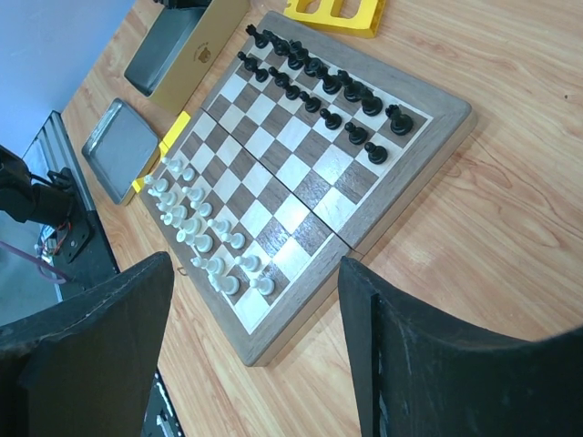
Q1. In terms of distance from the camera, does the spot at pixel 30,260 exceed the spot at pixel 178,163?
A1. Yes

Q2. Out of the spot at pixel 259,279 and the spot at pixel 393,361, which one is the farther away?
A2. spot at pixel 259,279

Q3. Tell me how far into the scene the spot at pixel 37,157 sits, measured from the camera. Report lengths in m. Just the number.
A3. 0.800

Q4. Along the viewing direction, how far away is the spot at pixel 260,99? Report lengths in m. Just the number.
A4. 0.431

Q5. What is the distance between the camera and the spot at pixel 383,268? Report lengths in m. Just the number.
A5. 0.331

